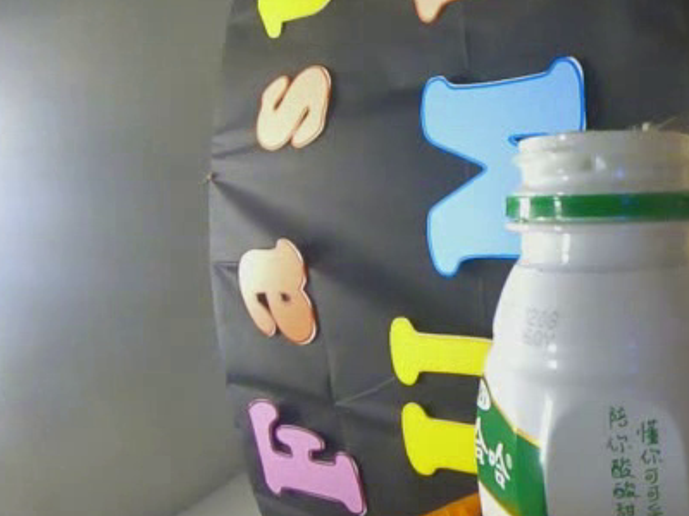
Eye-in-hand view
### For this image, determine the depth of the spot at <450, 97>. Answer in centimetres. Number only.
88.1

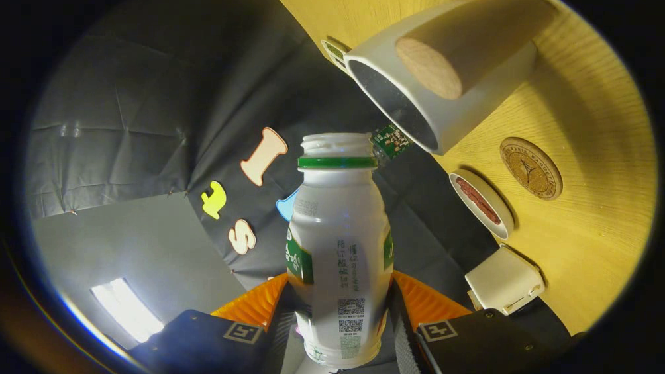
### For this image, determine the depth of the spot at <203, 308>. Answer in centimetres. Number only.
124.5

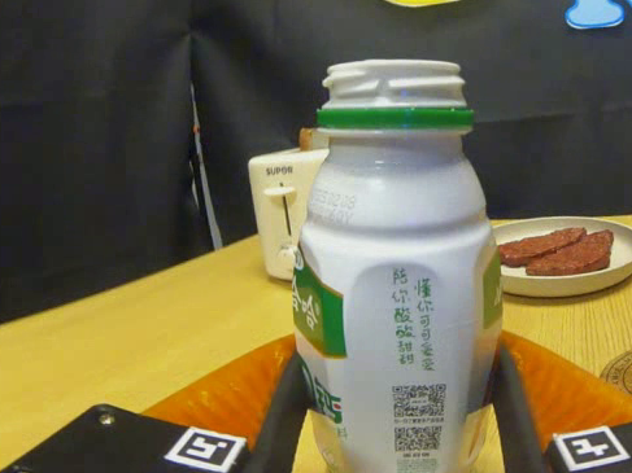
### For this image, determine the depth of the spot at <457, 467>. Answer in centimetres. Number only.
11.4

